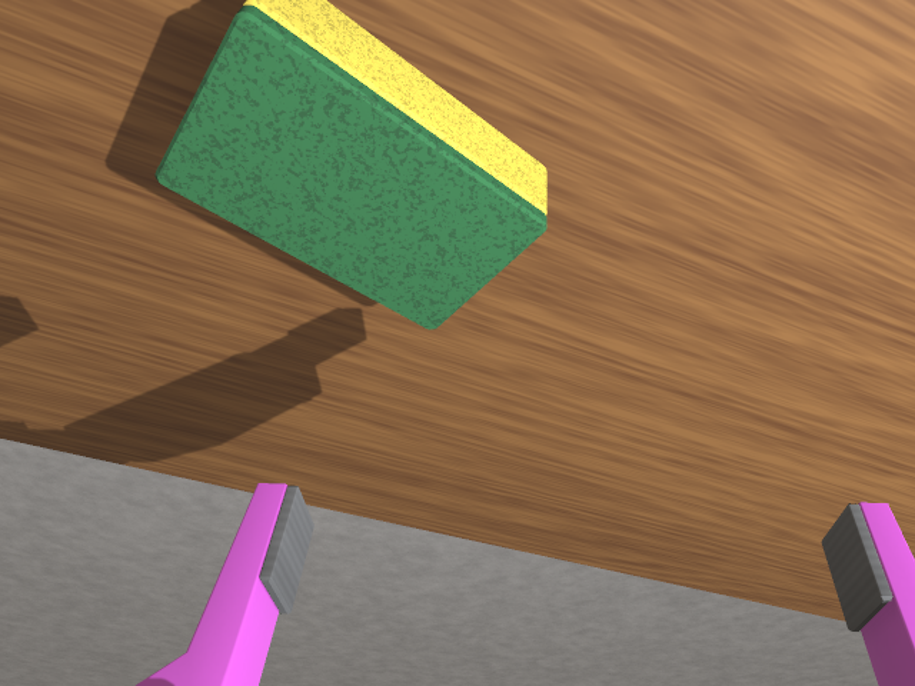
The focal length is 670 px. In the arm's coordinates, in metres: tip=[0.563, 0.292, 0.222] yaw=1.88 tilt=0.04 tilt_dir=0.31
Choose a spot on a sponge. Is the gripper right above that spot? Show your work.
Sponge: at (353, 162)
Going straight down, the gripper lands at: (561, 131)
Error right in the image: about -0.059 m
Error up in the image: about 0.007 m, after correcting for the viewing angle (in raw pixels, the point is below the landing spot)
Image right, in the arm's axes = (cos(yaw), sin(yaw)) = (cos(1.88), sin(1.88)) = (-0.304, 0.953)
Image up, in the arm's axes = (-sin(yaw), cos(yaw)) = (-0.953, -0.304)
Move = error right * image right + error up * image up = -0.059 * (-0.304, 0.953) + 0.007 * (-0.953, -0.304) = (0.011, -0.058) m
Target = tip + move = (0.563, 0.292) + (0.011, -0.058) = (0.574, 0.234) m
Distance to move = sqrt(0.011^2 + (-0.058)^2) = 0.059 m
Lined up (within 0.02 m)? 0.059 >= 0.02, so no
